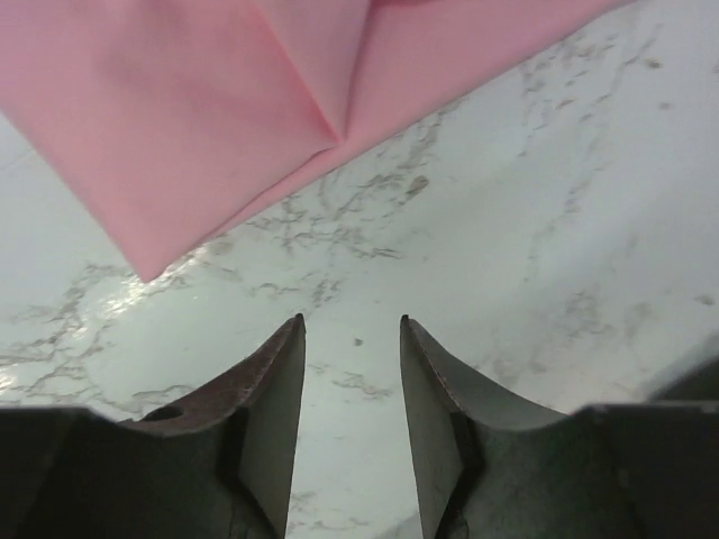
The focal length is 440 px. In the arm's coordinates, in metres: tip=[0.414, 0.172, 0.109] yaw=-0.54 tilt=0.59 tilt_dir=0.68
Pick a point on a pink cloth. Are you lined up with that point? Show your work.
Pink cloth: pixel (183, 115)
Going straight down, the gripper lands at: (313, 255)
Error right in the picture ≈ -0.056 m
Error up in the picture ≈ 0.072 m
Picture right, in the arm's axes = (cos(yaw), sin(yaw)) = (cos(-0.54), sin(-0.54)) = (0.858, -0.514)
Picture up, in the arm's axes = (-sin(yaw), cos(yaw)) = (0.514, 0.858)
Move = error right × picture right + error up × picture up = -0.056 × (0.858, -0.514) + 0.072 × (0.514, 0.858) = (-0.011, 0.091) m
Goal = tip + move = (0.414, 0.172) + (-0.011, 0.091) = (0.403, 0.263) m
Distance to move = √((-0.011)² + 0.091²) = 0.092 m
Lined up (within 0.02 m)? 0.092 ≥ 0.02, so no
